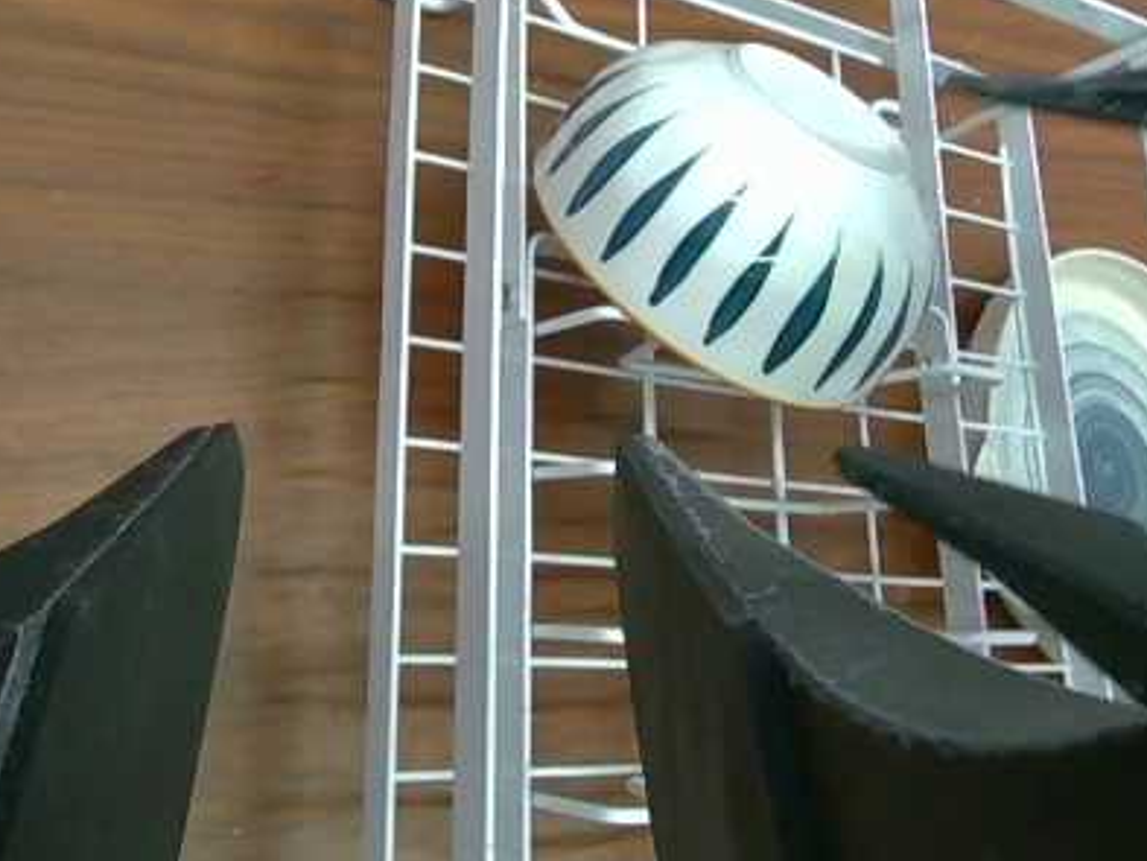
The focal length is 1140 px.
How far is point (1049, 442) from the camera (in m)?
0.402
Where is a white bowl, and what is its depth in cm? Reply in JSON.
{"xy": [731, 194], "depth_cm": 25.7}
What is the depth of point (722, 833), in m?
0.084
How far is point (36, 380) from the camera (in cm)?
29.4
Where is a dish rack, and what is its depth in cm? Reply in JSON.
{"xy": [503, 792], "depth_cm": 21.1}
